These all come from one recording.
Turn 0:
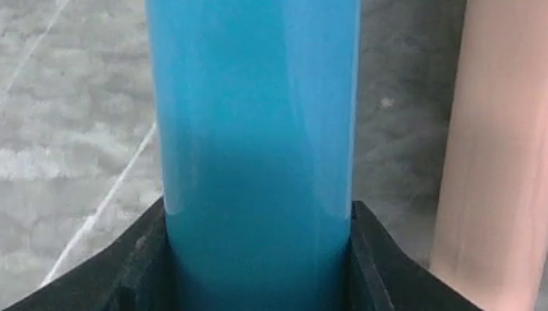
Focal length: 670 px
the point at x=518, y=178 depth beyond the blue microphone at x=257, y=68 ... 0.080 metres.
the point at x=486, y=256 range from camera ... 0.188 metres.
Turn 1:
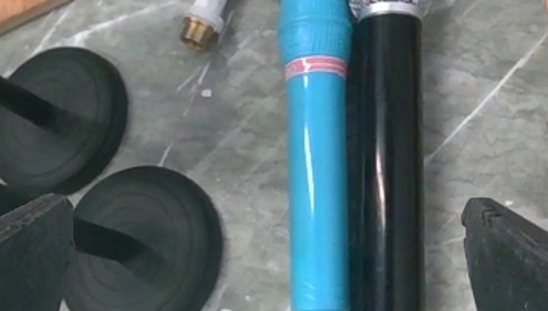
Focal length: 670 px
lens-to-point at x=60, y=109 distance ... 0.456 metres.
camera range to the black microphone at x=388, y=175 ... 0.349 metres.
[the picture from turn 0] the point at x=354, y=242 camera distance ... 0.113 metres.
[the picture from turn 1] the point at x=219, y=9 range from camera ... 0.439 metres.
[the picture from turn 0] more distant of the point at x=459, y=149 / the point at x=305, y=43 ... The point at x=459, y=149.
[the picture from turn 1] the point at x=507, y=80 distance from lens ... 0.374 metres.
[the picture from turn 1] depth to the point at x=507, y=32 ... 0.382 metres.
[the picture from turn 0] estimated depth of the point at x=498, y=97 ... 0.170 metres.
